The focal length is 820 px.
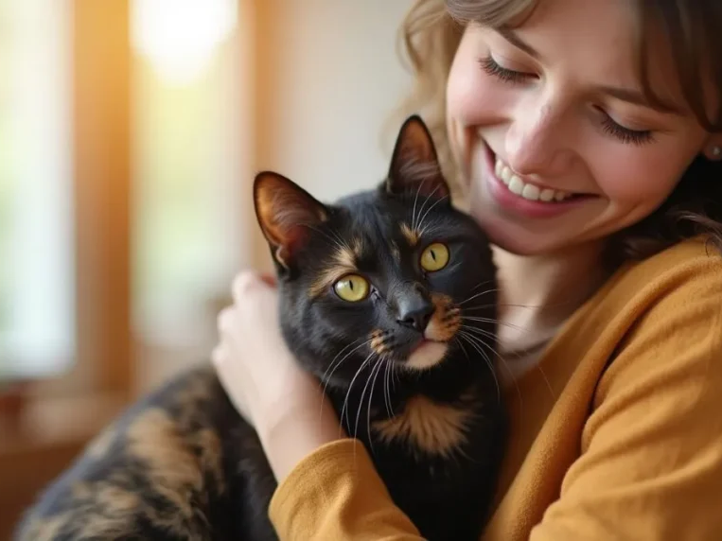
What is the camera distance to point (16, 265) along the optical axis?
2610 millimetres

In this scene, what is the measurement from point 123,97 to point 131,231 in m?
0.43

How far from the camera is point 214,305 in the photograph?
300 centimetres

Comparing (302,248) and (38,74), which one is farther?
(38,74)

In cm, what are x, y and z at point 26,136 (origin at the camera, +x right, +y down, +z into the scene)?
(-102, -41, 257)

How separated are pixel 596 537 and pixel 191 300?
2.43 m

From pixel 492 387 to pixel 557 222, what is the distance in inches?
9.7

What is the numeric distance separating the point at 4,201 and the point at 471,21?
76.9 inches

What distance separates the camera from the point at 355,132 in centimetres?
263

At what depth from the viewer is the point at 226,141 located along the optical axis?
120 inches

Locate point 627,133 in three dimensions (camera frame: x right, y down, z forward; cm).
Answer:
(33, -17, 98)

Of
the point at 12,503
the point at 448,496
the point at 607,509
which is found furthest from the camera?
the point at 12,503

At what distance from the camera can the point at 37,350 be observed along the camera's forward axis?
2.67m

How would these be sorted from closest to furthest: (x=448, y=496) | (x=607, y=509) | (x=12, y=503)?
(x=607, y=509) < (x=448, y=496) < (x=12, y=503)

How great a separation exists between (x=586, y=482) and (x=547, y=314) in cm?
41

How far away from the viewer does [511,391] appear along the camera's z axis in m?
1.16

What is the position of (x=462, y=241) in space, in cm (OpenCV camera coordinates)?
(14, -4, 110)

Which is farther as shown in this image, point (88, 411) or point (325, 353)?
point (88, 411)

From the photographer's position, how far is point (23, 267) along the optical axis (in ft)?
8.61

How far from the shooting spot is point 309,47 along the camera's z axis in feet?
9.34

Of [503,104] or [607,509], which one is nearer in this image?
[607,509]

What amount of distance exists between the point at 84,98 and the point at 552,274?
71.9 inches

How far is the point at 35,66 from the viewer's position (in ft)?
8.41
